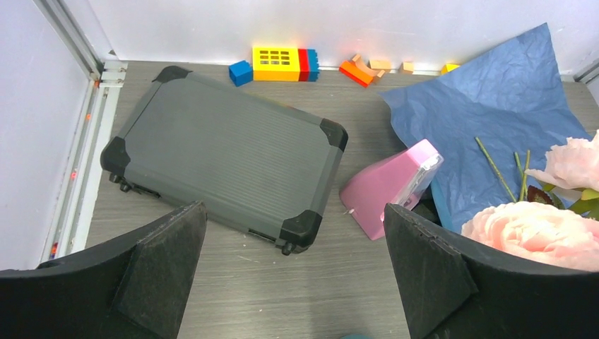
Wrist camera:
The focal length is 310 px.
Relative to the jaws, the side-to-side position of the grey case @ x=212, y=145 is 127 millimeters left.
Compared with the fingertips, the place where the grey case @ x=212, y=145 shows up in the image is higher.
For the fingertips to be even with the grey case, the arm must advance 244 millimeters.
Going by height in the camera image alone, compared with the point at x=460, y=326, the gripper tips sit higher.
